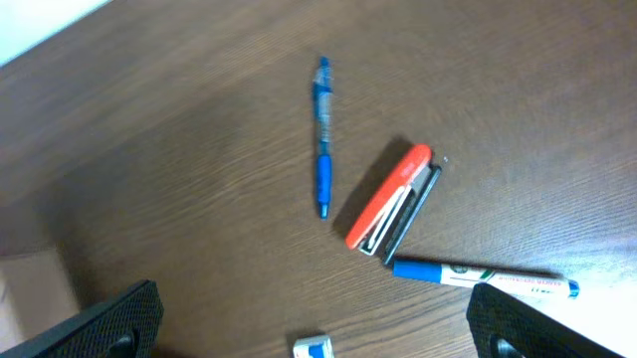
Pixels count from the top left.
lens-to-spot at pixel (630, 161) distance: 25 cm.
lens-to-spot at pixel (110, 192) distance: 33 cm.
lens-to-spot at pixel (159, 235) distance: 32 cm.
lens-to-spot at pixel (153, 266) distance: 32 cm.
lens-to-spot at pixel (307, 161) distance: 30 cm.
lens-to-spot at pixel (156, 62) distance: 33 cm.
